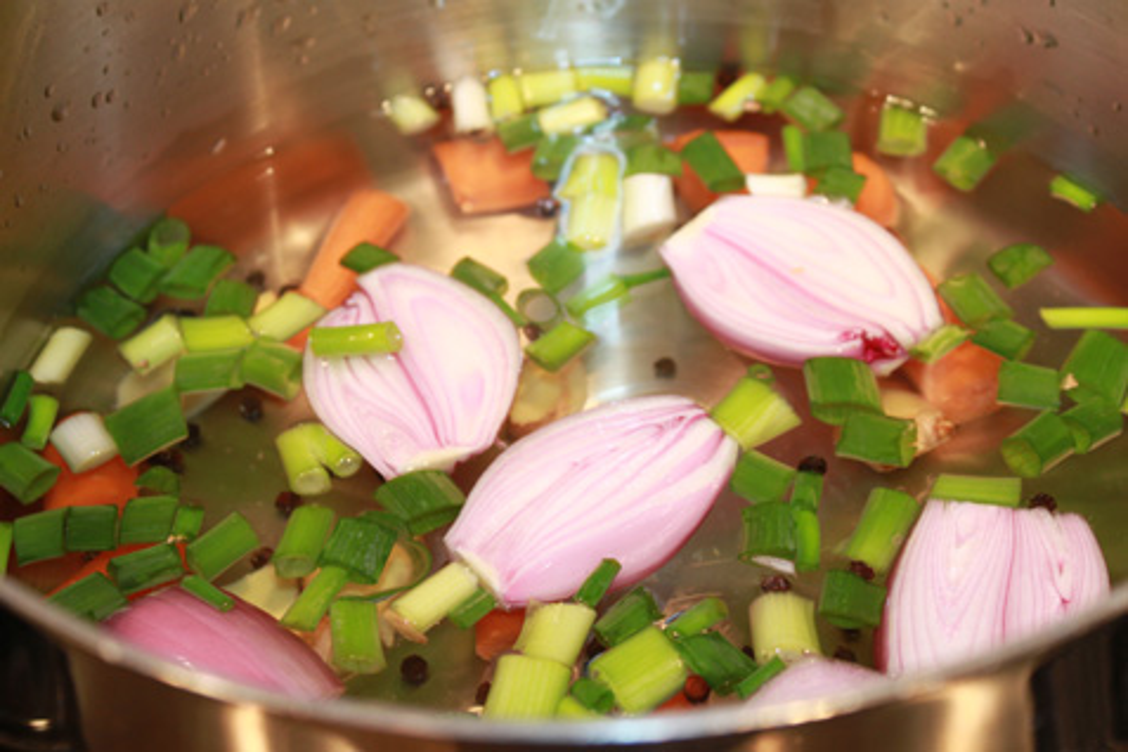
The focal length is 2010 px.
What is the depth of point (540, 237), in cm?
43.1
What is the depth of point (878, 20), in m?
0.441
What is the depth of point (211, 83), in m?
0.436
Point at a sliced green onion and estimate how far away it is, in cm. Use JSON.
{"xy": [977, 490], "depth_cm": 37.2}
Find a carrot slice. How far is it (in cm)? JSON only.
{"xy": [344, 237], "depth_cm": 42.7}
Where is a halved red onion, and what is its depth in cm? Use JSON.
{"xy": [592, 497], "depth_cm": 36.9}
